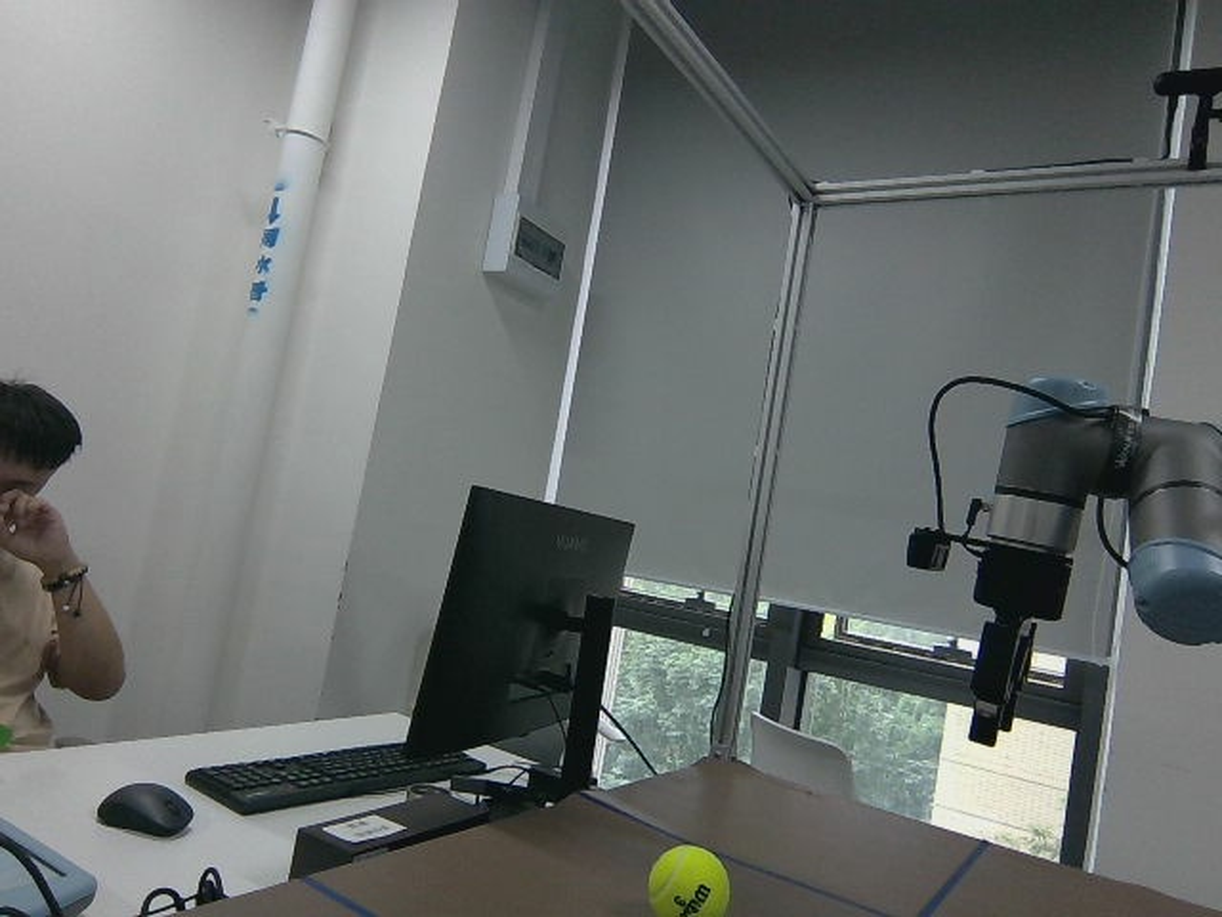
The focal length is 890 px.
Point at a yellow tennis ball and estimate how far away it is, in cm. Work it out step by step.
Position in the image: (690, 883)
Endpoints: (650, 880), (728, 880)
Size in the image = 728 - 650 = 78 px
True size ≈ 6.5 cm
Distance from the camera = focal length · true size / size in the image = 890 · 6.5 / 78 = 74.2 cm
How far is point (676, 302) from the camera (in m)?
2.957
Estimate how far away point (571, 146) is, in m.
2.986
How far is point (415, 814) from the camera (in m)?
0.996
